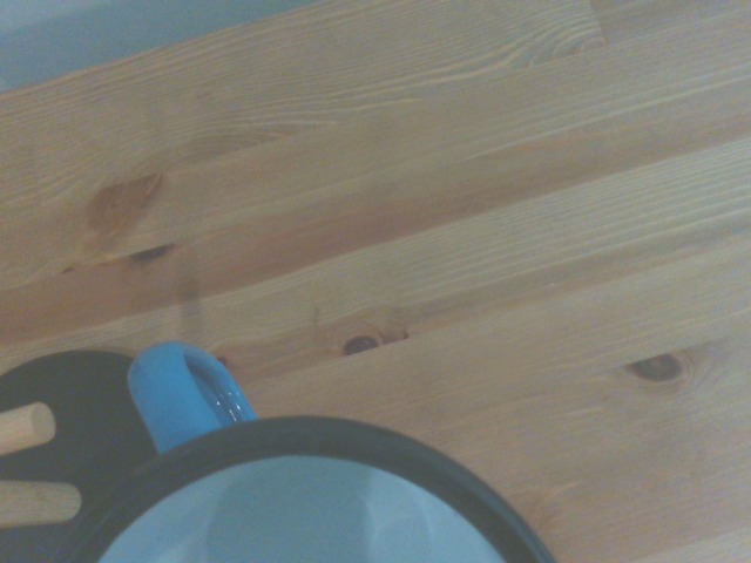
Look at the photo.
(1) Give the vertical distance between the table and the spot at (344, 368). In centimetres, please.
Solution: 0.0
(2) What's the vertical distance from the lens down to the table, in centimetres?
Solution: 38.6
